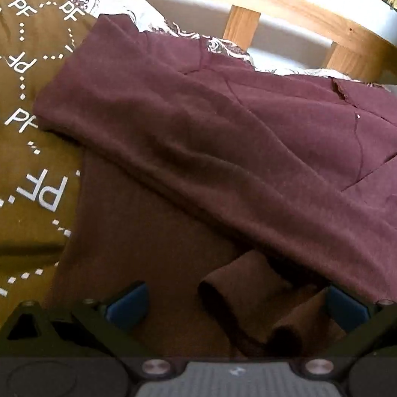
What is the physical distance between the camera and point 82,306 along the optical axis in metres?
0.090

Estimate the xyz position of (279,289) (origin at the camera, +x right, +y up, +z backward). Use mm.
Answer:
(47, -53, -153)

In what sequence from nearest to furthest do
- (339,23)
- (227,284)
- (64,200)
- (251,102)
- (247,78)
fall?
(227,284) → (64,200) → (251,102) → (247,78) → (339,23)

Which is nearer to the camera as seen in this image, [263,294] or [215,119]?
[263,294]

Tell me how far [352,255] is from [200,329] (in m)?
0.102

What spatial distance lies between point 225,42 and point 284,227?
0.331 metres

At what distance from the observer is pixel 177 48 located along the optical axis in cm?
30.7

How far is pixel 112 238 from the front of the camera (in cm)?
16.4

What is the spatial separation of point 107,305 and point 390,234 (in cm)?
18.9

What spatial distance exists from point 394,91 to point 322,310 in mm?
440

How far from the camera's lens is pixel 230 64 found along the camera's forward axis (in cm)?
33.6

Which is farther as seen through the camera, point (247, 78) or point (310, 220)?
point (247, 78)

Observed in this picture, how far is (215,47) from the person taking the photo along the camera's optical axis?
0.365 m

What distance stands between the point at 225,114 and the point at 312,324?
166 millimetres

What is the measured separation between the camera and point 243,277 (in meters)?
0.149

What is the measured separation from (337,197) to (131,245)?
143 mm

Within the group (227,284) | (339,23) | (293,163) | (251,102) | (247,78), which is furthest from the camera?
(339,23)

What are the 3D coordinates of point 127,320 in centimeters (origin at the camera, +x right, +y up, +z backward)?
(-3.3, -5.3, -11.2)

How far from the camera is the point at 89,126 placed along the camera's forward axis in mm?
197

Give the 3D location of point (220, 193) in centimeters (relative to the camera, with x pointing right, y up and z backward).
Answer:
(1.4, 0.4, -18.1)

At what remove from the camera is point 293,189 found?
0.188 metres

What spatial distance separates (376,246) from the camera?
0.162 metres
